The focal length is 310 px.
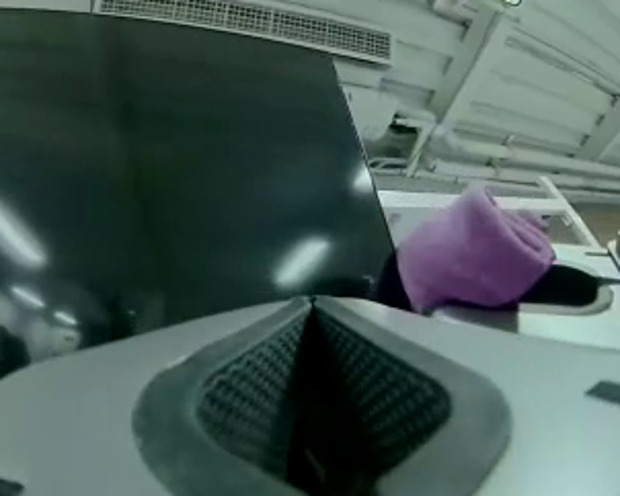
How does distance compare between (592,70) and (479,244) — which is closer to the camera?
(479,244)

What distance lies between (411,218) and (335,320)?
29.33 inches

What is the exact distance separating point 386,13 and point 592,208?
2.658m

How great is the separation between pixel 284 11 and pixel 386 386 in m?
1.274

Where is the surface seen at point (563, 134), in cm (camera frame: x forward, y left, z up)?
(203.2, -212.8, 80.2)

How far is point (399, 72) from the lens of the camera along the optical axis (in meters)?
1.442

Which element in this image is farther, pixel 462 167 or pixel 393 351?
pixel 462 167

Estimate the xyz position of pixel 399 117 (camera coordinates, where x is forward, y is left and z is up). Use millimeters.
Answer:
(1359, -439, 609)

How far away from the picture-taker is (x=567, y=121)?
75.85 inches

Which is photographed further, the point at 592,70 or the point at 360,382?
the point at 592,70

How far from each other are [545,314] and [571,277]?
0.139 feet

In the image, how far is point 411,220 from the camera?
2.653 feet

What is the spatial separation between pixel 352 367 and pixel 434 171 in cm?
170.5

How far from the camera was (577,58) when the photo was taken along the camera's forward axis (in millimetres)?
1429

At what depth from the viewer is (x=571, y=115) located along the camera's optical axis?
6.163 feet

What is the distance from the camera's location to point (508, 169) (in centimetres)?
174.3

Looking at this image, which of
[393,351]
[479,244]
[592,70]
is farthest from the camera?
[592,70]

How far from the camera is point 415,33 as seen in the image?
1255 mm

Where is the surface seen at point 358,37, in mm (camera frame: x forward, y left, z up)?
(1038, -203, 833)

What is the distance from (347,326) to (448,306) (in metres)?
0.067

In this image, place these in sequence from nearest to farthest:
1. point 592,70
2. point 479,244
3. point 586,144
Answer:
point 479,244, point 592,70, point 586,144

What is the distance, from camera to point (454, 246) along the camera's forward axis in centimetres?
12.6

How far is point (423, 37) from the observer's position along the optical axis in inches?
50.30
